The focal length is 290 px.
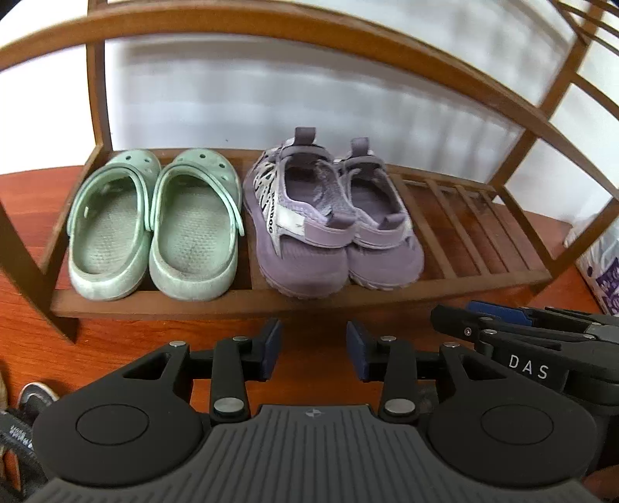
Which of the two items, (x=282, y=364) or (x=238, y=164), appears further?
(x=238, y=164)

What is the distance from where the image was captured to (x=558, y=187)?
586mm

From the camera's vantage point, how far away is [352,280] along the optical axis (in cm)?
26.7

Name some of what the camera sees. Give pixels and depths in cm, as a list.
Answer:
- shoe rack (457, 284): 30.6 cm

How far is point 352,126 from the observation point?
396mm

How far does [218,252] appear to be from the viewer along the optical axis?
0.21 metres

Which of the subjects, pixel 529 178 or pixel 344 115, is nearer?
pixel 344 115

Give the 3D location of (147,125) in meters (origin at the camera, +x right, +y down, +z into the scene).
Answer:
(-0.233, -0.178, 0.324)

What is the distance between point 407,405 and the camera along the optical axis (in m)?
0.06

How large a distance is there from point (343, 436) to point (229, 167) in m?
0.27

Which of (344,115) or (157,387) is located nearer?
(157,387)

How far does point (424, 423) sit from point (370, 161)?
240 millimetres

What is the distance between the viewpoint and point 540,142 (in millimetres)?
460

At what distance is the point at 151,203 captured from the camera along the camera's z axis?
0.684 ft

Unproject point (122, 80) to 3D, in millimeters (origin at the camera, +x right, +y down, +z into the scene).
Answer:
(-250, -224, 262)

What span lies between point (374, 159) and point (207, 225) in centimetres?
16.0

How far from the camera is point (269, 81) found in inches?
12.65

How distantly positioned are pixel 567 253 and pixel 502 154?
23.8cm
